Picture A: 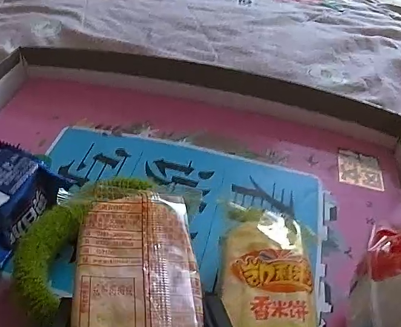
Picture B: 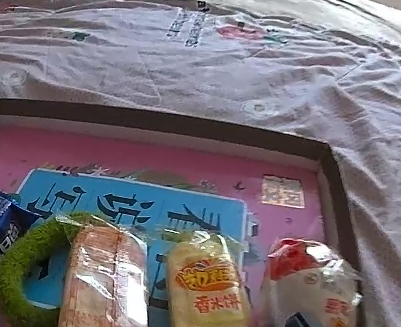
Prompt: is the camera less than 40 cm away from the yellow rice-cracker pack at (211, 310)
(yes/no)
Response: Yes

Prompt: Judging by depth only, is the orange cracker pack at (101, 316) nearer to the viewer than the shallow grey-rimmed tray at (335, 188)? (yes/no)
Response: Yes

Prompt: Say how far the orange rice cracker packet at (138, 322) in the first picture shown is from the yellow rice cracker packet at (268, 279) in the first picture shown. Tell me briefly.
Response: roughly 6 cm

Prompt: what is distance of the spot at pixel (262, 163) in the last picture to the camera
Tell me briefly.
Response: The depth is 30 cm.

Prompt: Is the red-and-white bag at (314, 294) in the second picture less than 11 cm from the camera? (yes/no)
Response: No

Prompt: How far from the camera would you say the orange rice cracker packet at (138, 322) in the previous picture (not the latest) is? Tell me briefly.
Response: That's 9 cm.

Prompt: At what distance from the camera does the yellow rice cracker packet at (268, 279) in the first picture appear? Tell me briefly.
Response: Its depth is about 14 cm.

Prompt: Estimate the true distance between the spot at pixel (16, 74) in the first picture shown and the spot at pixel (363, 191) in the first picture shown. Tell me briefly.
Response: Straight line: 26 cm.

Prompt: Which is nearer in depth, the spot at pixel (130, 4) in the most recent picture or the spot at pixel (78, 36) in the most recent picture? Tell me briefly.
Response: That's the spot at pixel (78, 36) in the most recent picture.

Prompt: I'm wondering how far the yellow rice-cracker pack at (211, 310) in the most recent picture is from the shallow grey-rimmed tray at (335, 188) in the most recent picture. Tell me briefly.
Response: About 14 cm, straight-line.

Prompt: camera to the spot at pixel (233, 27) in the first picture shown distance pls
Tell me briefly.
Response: About 36 cm.

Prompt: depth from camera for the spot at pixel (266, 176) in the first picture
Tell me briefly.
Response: It's roughly 22 cm from the lens.

